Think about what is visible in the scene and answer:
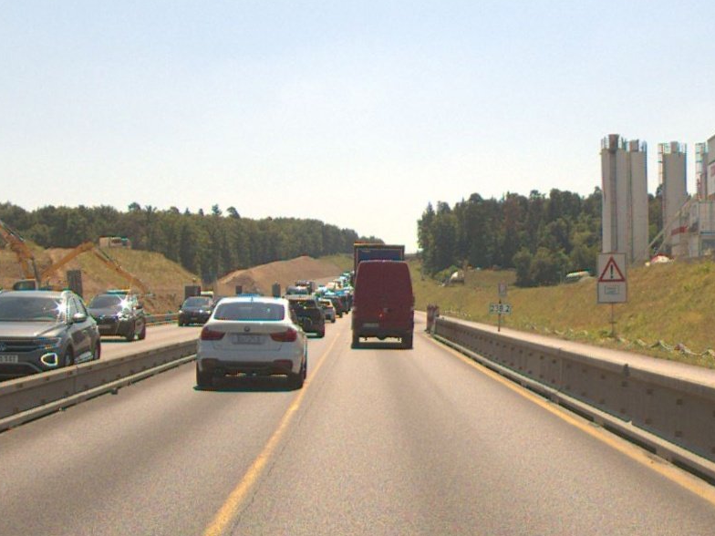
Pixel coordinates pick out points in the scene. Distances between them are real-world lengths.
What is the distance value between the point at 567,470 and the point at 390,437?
3.74 metres

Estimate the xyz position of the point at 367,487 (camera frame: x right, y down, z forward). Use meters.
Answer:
(0.08, 1.71, 12.01)

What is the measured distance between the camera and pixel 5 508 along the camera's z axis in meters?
10.8

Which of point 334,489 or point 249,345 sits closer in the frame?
point 334,489

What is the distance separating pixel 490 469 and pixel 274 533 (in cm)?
429

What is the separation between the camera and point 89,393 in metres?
21.7

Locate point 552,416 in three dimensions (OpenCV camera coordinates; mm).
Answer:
(2606, 1893, 19588)

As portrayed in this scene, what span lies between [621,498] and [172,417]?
8984 millimetres

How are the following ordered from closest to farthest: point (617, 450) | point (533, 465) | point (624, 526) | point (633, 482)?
point (624, 526) < point (633, 482) < point (533, 465) < point (617, 450)

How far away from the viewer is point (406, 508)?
1075cm

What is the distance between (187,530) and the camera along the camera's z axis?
31.6ft

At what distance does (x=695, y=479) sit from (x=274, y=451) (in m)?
4.28

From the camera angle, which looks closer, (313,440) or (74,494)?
(74,494)

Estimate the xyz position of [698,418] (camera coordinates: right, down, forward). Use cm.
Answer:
(317, 134, 1357)

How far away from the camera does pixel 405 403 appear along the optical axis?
22005 mm

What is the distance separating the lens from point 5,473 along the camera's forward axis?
505 inches

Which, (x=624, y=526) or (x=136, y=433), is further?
(x=136, y=433)

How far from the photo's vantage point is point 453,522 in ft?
32.8

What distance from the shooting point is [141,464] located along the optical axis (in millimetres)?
13621

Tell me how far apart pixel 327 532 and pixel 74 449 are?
582 cm

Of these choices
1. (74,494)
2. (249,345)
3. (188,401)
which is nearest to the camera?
(74,494)

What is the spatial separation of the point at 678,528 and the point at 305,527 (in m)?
2.54

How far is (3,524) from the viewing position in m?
9.92
